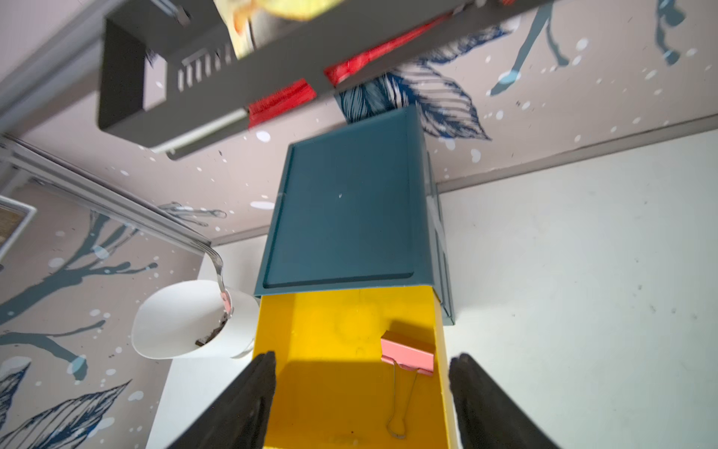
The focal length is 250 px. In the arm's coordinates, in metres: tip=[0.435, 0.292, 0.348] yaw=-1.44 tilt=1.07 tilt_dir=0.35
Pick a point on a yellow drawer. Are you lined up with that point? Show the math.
Yellow drawer: at (331, 322)
Going straight down, the gripper lands at: (432, 382)
Gap right in the picture ≈ -0.106 m
Gap up in the picture ≈ 0.056 m
Picture right, in the arm's axes = (cos(yaw), sin(yaw)) = (cos(-1.44), sin(-1.44)) = (0.130, -0.991)
Picture up, in the arm's axes = (-sin(yaw), cos(yaw)) = (0.991, 0.130)
Move = gap right × picture right + gap up × picture up = -0.106 × (0.130, -0.991) + 0.056 × (0.991, 0.130) = (0.042, 0.112) m
Goal = tip + move = (0.435, 0.292) + (0.042, 0.112) = (0.477, 0.404) m
Length of the move = √(0.042² + 0.112²) = 0.120 m
Lined up (within 0.02 m)? 0.120 ≥ 0.02, so no
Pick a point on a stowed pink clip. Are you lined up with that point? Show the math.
Stowed pink clip: at (407, 353)
Going straight down, the gripper lands at: (432, 382)
Gap right in the picture ≈ -0.017 m
Gap up in the picture ≈ 0.021 m
Picture right, in the arm's axes = (cos(yaw), sin(yaw)) = (cos(-1.44), sin(-1.44)) = (0.130, -0.991)
Picture up, in the arm's axes = (-sin(yaw), cos(yaw)) = (0.991, 0.130)
Move = gap right × picture right + gap up × picture up = -0.017 × (0.130, -0.991) + 0.021 × (0.991, 0.130) = (0.019, 0.020) m
Goal = tip + move = (0.435, 0.292) + (0.019, 0.020) = (0.454, 0.312) m
Length of the move = √(0.019² + 0.020²) = 0.028 m
Lined up (within 0.02 m)? 0.028 ≥ 0.02, so no
